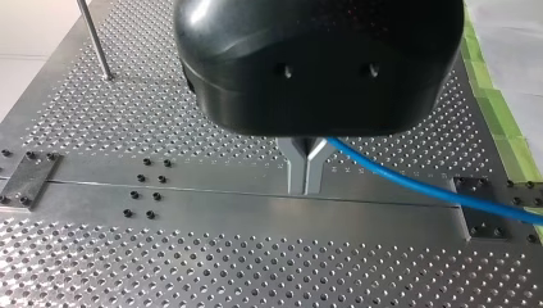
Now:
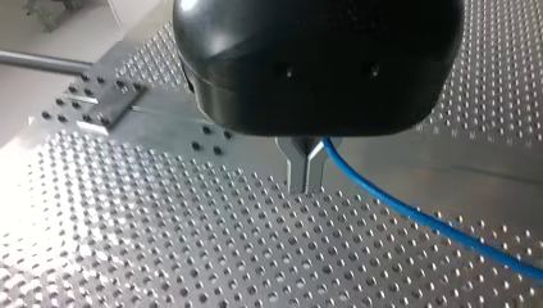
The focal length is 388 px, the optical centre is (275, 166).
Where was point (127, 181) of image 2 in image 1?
[66, 262]
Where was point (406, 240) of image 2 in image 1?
[327, 271]
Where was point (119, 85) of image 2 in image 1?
[30, 156]
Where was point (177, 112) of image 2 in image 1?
[100, 179]
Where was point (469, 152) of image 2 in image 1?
[362, 185]
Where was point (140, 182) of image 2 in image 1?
[80, 261]
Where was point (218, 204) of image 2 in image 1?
[163, 269]
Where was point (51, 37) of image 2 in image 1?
out of view
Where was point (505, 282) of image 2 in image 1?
[401, 291]
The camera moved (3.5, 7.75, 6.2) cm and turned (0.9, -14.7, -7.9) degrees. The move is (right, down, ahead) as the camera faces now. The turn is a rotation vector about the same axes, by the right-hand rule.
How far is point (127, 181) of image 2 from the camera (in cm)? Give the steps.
Match in image 1: (66, 262)
Lens distortion: small
Without the rotation = (66, 262) rotated by (-0.9, 14.7, 7.9) degrees = (170, 238)
Shift in y = 238 − 181 = 57 px
Pixels from centre = 238 − 166 = 72 px
Depth = (focal length × move down − pixels from centre × move ahead) ÷ shift = (388 × 7.75 − 72 × 6.2) ÷ 57 = (3007 − 446.4) ÷ 57 = 2560.6 ÷ 57 = 44.9 cm
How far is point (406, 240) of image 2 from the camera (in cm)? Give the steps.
Match in image 1: (327, 271)
Lens distortion: small
Without the rotation = (327, 271) rotated by (-0.9, 14.7, 7.9) degrees = (417, 299)
Shift in y = 299 − 240 = 59 px
Pixels from centre = 299 − 166 = 133 px
Depth = (focal length × move down − pixels from centre × move ahead) ÷ shift = (388 × 7.75 − 133 × 6.2) ÷ 59 = (3007 − 824.6) ÷ 59 = 2182.4 ÷ 59 = 37.0 cm
